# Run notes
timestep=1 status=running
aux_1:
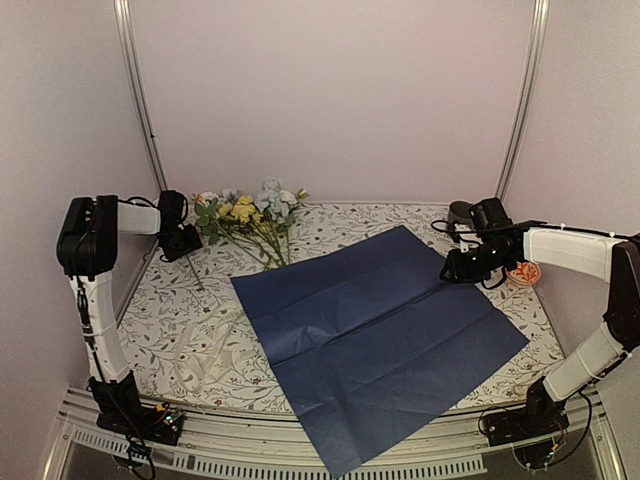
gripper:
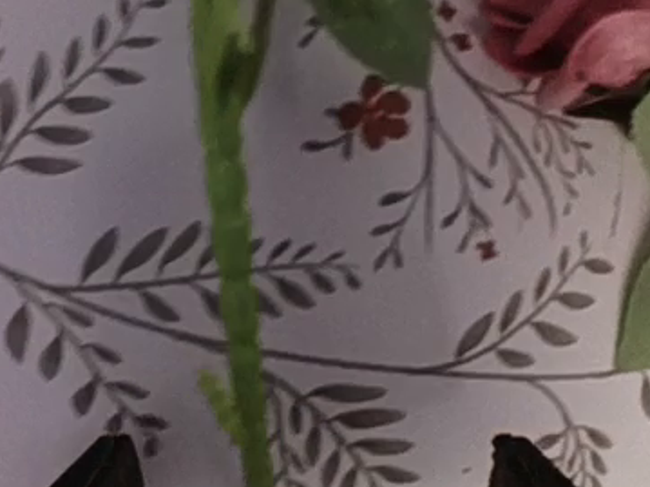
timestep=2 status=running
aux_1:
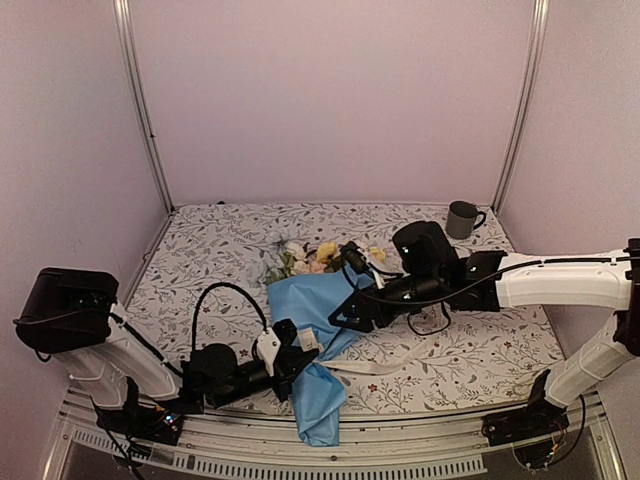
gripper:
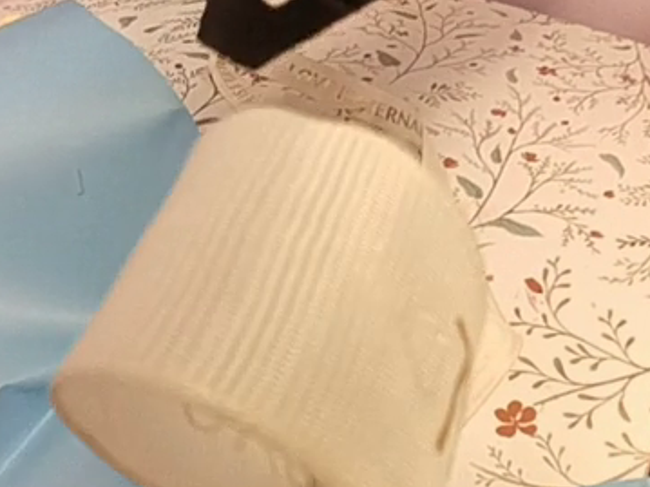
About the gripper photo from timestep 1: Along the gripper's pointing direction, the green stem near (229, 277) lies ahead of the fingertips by 2.3 cm.
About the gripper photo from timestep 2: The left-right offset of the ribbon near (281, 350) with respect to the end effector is 0.3 cm left.
